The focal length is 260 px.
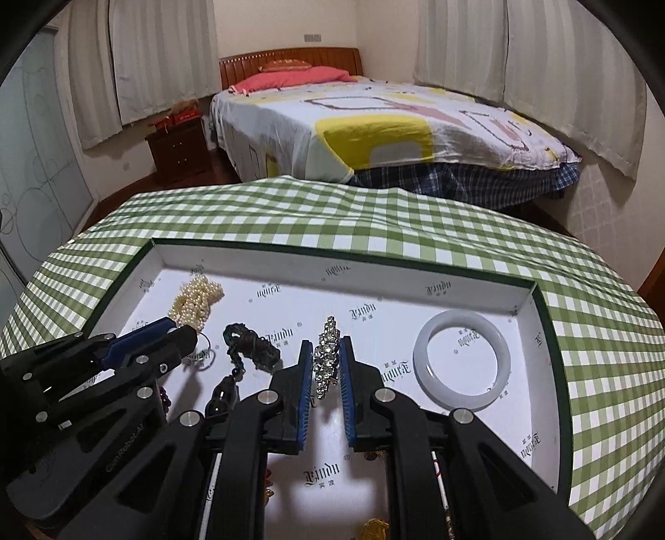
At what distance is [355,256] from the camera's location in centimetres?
16.6

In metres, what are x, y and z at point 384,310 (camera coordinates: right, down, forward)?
(0.042, 0.018, 0.173)

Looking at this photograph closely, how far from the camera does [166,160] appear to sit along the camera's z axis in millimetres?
1527

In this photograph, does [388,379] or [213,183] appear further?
[213,183]

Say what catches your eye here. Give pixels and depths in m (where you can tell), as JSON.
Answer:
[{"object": "green checked tablecloth", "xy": [582, 291]}, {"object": "white-lined shallow box", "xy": [353, 260], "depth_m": 0.168}, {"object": "pearl strand", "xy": [195, 299]}, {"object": "rhinestone hair clip", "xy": [326, 357], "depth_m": 0.120}, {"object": "white jade bangle", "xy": [461, 359]}, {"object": "dark cord necklace", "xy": [249, 345]}]

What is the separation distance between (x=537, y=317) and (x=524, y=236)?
0.657ft

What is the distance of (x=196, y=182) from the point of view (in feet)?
5.274

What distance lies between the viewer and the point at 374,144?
1.148 feet

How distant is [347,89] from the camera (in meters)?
0.796

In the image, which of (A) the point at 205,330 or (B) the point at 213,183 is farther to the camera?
(B) the point at 213,183

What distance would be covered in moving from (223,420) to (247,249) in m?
0.135

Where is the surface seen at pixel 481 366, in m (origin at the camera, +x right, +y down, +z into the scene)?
(0.103, 0.053, 0.138)

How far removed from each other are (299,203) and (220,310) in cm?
17.3

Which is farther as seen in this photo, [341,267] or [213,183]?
[213,183]

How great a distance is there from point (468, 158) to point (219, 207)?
49.7 cm

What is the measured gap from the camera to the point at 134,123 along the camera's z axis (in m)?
1.380

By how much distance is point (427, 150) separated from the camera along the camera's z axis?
0.382 metres

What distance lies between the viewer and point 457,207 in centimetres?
30.8
